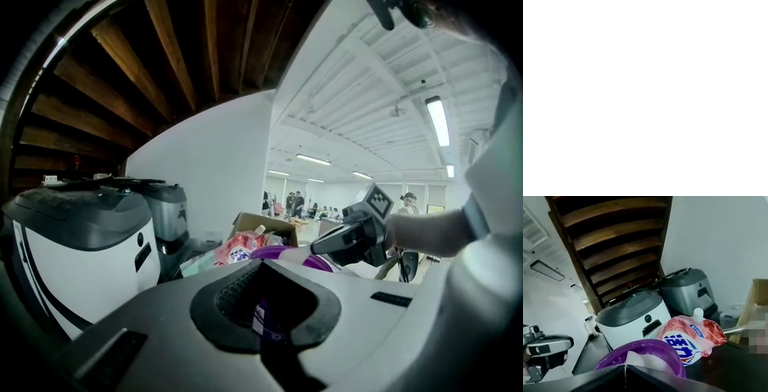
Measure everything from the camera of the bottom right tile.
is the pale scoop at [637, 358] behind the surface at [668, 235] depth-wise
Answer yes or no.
no
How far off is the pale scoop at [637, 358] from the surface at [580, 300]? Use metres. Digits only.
5.21
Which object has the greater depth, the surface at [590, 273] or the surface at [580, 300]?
surface at [580, 300]
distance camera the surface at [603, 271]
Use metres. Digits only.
1.42
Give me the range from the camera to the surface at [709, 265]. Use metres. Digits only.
1.15
